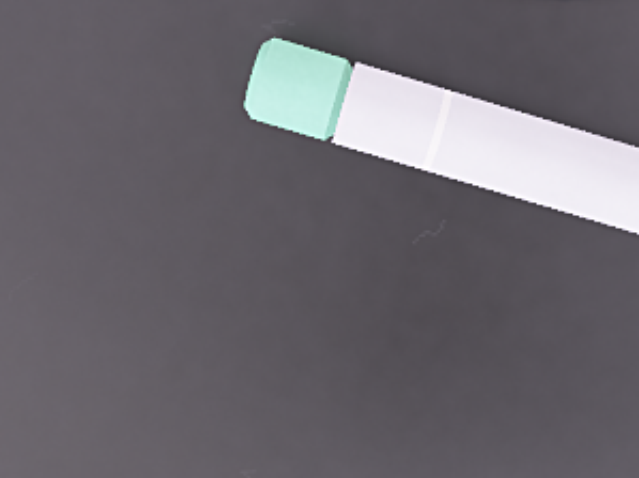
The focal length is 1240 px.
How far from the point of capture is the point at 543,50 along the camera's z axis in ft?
0.47

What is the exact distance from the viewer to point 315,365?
15.5 cm

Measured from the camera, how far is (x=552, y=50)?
142 mm

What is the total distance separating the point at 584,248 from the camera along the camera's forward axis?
0.15 meters
